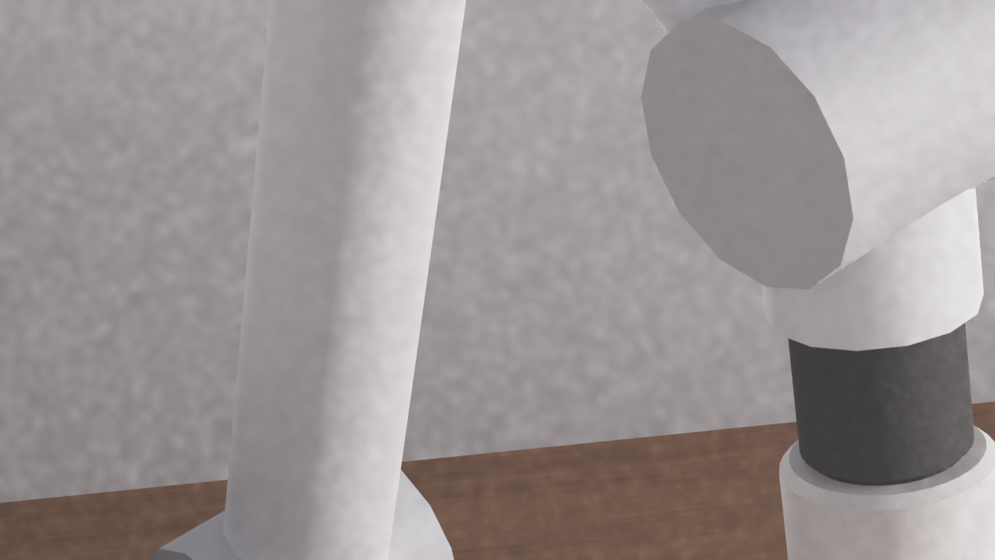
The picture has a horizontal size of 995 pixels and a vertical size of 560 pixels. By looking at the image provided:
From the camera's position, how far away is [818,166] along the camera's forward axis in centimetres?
104.7

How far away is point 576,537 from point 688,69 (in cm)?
72.2

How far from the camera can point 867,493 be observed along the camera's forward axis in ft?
3.66

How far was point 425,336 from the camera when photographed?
1774 mm

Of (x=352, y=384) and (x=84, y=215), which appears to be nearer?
(x=352, y=384)

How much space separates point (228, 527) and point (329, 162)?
0.22 m

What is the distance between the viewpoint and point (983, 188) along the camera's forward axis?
5.790ft

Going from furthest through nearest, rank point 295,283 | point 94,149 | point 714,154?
point 94,149 > point 295,283 > point 714,154

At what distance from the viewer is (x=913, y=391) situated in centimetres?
110.5

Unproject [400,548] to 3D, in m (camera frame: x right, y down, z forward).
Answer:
(-0.039, 0.107, 1.444)

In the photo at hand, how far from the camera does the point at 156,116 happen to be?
1676mm

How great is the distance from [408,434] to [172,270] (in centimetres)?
15.9

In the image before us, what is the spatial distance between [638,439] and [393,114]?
0.62 m

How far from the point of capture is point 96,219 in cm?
170.7

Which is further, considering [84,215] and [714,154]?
[84,215]

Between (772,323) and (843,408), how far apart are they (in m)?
0.03

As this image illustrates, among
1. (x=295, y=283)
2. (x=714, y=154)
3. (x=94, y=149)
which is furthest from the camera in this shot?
(x=94, y=149)

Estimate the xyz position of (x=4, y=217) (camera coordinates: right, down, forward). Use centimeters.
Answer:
(-23.1, -2.9, 169.9)

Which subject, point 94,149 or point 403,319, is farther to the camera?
point 94,149

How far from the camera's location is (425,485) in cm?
180.5

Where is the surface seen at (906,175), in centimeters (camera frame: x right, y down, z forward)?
(11.9, -3.0, 105.5)

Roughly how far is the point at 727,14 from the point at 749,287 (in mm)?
732

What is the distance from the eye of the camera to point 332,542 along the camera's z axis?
1395 millimetres
